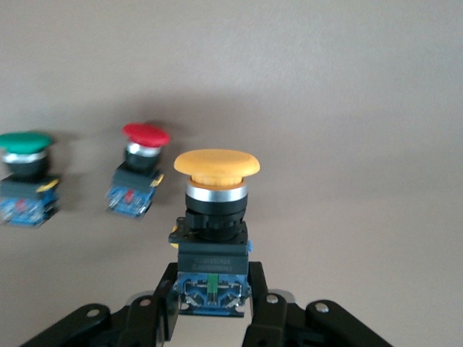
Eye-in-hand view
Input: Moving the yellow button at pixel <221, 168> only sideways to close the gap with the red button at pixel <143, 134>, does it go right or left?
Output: Left
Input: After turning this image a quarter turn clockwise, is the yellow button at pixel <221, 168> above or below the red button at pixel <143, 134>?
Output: Below
